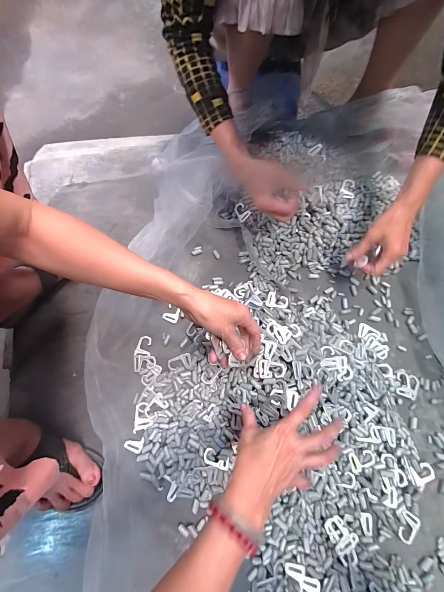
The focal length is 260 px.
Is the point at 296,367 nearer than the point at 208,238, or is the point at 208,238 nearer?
the point at 296,367

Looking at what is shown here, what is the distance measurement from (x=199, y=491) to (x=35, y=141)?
3.337 ft

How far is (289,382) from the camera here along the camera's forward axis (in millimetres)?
428

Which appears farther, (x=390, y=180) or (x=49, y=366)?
(x=390, y=180)

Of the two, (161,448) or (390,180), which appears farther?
(390,180)

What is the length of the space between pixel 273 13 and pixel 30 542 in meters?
0.810

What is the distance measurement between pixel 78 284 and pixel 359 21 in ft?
2.271

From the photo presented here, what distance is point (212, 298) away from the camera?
13.71 inches

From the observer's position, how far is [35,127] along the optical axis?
810 mm

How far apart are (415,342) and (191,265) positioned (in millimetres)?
465

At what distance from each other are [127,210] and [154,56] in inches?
27.52

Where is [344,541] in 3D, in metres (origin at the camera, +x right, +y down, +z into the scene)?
(0.184, 0.369, 0.391)

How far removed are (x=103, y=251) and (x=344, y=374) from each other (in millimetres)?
428

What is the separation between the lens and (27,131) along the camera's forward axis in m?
0.799

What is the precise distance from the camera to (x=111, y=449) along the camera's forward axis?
1.408 ft

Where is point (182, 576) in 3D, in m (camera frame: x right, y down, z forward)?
(-0.034, 0.242, 0.225)

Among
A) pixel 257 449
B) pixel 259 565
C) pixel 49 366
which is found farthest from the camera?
pixel 49 366

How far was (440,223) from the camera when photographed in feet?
1.780

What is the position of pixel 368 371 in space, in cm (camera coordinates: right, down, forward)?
(26.0, 13.4, 46.1)

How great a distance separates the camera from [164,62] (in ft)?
2.898

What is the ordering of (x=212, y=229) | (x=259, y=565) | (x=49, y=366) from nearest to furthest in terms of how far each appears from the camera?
(x=259, y=565)
(x=49, y=366)
(x=212, y=229)

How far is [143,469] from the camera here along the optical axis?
0.429 metres

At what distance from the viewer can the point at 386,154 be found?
59.1cm
